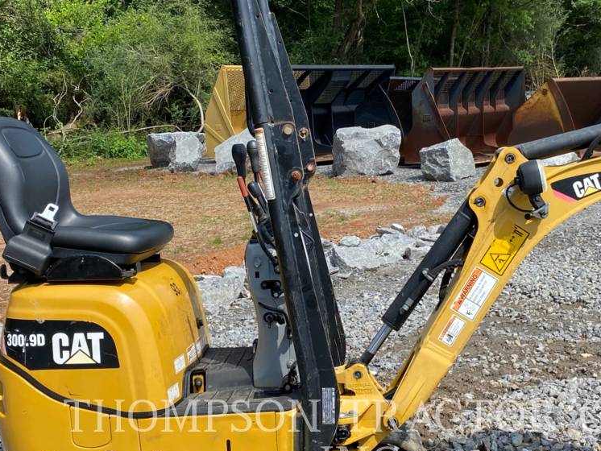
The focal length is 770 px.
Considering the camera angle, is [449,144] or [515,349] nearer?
[515,349]

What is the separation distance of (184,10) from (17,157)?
2010 cm

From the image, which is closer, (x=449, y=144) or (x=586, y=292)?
(x=586, y=292)

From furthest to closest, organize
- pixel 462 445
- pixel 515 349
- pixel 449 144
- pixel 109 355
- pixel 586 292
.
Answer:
1. pixel 449 144
2. pixel 586 292
3. pixel 515 349
4. pixel 462 445
5. pixel 109 355

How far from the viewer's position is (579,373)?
485 cm

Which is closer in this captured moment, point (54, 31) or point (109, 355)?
point (109, 355)

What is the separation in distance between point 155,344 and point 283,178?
0.79 m

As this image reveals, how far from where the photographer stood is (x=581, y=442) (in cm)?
395

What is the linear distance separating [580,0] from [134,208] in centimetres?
2402

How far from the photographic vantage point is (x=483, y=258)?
2950 mm

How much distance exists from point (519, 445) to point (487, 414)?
15.6 inches

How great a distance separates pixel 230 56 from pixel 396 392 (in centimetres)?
1914

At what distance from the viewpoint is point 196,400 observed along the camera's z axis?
2.99 meters

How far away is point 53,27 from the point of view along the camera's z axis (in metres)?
19.3

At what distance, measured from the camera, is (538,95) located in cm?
1321

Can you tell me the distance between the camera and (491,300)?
2.98 meters

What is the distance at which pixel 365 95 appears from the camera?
53.1ft

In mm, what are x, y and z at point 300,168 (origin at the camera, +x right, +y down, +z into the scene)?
(3, -202, 2730)

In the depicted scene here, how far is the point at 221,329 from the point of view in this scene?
6065mm

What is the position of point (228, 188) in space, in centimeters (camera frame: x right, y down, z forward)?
(-129, -66, 1392)

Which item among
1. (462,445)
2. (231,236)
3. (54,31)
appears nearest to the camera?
(462,445)

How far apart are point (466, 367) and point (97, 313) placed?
2.97 meters

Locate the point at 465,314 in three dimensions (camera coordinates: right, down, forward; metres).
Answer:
(0.64, 0.35, 2.96)
